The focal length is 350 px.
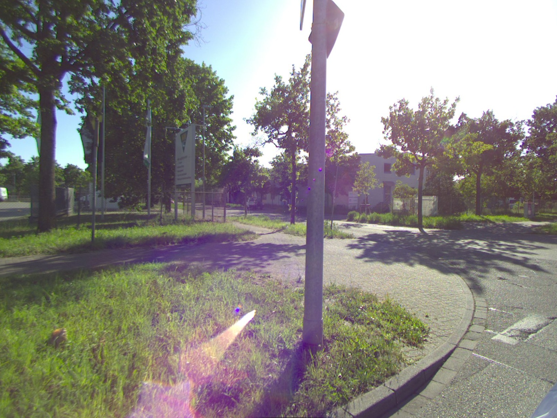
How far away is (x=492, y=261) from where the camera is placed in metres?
8.58

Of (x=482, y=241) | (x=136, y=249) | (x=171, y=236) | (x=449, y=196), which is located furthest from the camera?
(x=449, y=196)

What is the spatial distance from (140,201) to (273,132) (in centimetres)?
1552

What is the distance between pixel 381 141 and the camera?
73.3ft

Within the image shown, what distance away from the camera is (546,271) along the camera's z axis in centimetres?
742

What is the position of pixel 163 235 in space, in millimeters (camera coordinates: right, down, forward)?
(-3194, 715, 9791)

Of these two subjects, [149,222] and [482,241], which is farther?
[149,222]

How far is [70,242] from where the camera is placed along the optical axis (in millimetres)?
8360

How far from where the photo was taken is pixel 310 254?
9.09 m

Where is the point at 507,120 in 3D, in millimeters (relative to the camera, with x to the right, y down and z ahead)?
(17790, -6657, 25985)

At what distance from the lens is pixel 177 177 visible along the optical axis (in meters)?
18.8

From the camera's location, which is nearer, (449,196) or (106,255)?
(106,255)

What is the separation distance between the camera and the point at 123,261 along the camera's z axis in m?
7.03

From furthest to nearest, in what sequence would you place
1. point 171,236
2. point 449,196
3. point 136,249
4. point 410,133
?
point 449,196, point 410,133, point 171,236, point 136,249

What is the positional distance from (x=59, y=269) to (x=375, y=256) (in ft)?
23.4

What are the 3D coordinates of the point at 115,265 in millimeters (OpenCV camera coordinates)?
(-2875, 959, 6258)

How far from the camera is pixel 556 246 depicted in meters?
11.2

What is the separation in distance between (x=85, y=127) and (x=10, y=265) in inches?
542

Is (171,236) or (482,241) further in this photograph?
(482,241)

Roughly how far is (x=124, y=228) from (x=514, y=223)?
21.9 metres

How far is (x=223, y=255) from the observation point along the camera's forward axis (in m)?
8.20

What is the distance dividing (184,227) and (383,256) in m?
7.26

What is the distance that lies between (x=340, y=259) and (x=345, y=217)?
842 inches
